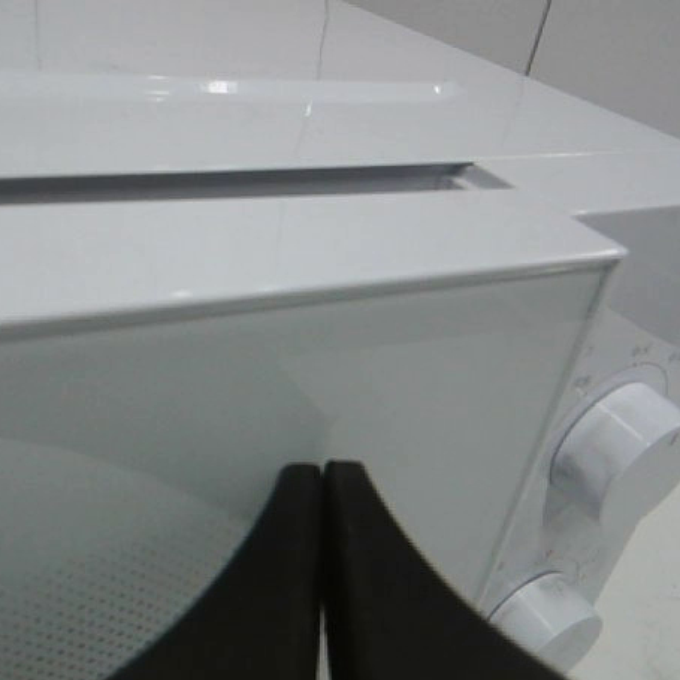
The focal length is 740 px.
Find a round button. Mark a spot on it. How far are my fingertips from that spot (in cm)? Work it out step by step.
Where the fingertips would meet: pixel (321, 519), depth ≈ 12.1 cm
Round button: pixel (628, 452), depth ≈ 17.7 cm
Ahead = object depth - fingertip depth = 17.7 - 12.1 = 5.6 cm
Right of the fingertips ≈ 7.3 cm
Down from the fingertips ≈ -0.2 cm
Total distance = sqrt(ahead^2 + right^2 + down^2) = sqrt(5.6^2 + 7.3^2 + (-0.2)^2) = 9.2 cm
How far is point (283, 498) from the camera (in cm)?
10.2
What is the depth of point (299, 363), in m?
0.107
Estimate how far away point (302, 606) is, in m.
0.078
